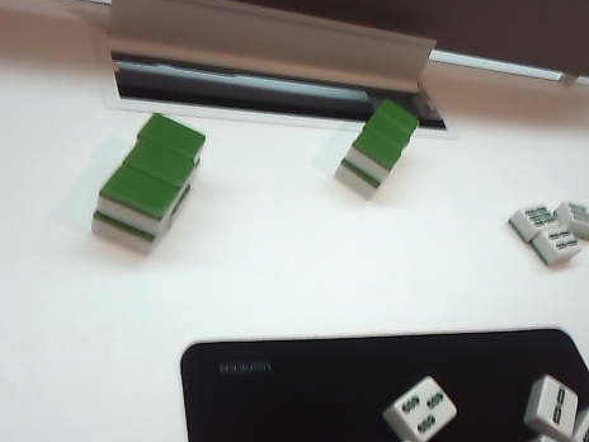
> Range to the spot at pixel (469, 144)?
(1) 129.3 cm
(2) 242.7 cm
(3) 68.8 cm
3
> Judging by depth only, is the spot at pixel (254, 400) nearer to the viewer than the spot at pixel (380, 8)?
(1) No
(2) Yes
2
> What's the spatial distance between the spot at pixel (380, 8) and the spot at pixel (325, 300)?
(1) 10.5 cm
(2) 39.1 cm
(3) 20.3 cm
2
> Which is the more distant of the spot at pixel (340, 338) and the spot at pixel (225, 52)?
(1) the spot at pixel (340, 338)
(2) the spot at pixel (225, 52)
2
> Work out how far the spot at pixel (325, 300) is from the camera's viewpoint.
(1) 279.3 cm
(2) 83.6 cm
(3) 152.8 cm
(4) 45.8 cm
4
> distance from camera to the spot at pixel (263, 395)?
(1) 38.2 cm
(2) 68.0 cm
1
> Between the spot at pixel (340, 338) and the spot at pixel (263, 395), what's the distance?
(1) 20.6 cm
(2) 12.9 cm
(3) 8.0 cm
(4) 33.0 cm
3
